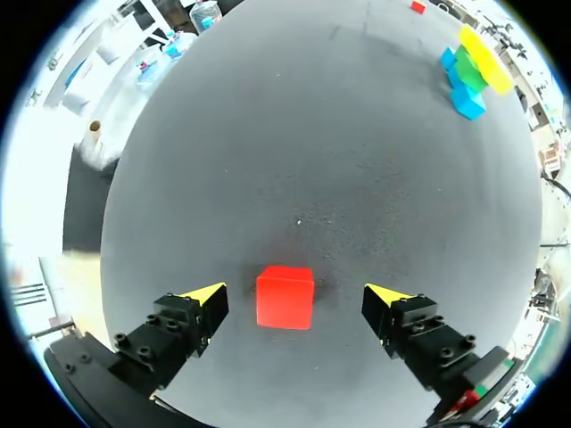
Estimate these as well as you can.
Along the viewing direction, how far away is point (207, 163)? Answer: 0.129 m
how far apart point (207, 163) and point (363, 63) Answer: 0.174 m
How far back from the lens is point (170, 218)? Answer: 0.127 m
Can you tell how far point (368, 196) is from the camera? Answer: 0.123 m
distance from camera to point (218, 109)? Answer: 0.131 m
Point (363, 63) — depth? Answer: 0.129 m
